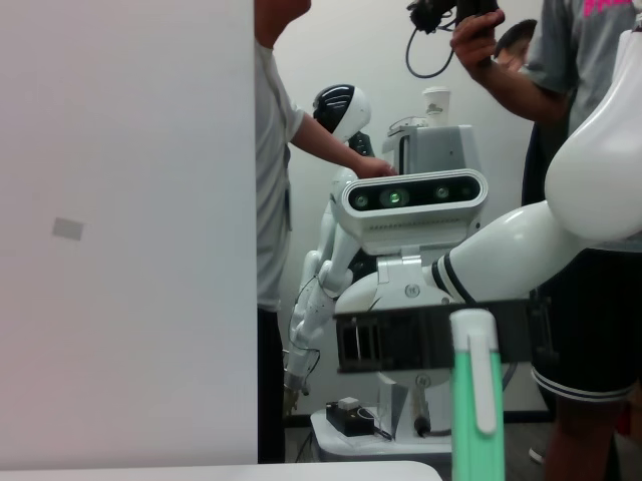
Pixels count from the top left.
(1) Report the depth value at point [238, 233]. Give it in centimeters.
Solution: Approx. 69.6 cm.
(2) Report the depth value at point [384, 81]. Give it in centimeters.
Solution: Approx. 255.2 cm.
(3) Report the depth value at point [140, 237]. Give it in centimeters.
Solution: Approx. 68.2 cm.
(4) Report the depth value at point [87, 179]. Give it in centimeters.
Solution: Approx. 67.1 cm.
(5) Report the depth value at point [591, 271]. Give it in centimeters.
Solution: Approx. 113.9 cm.
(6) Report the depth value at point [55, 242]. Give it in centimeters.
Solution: Approx. 67.2 cm.
